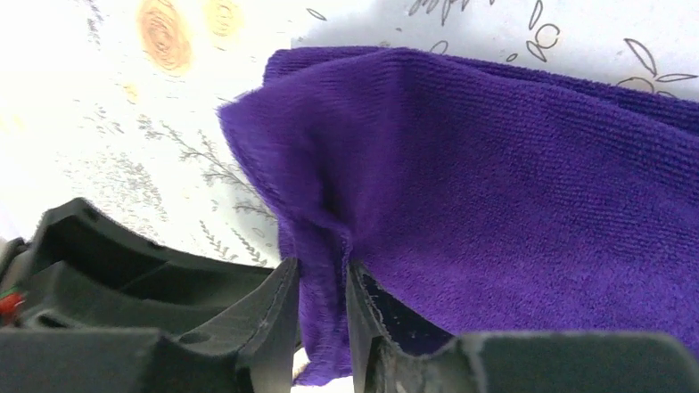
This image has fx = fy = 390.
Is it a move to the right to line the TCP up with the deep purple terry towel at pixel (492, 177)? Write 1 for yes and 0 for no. 1
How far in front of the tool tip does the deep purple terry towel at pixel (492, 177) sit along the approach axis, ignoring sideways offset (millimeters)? 7
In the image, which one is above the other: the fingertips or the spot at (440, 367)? the fingertips
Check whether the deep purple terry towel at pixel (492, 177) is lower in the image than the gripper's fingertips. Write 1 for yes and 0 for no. 0
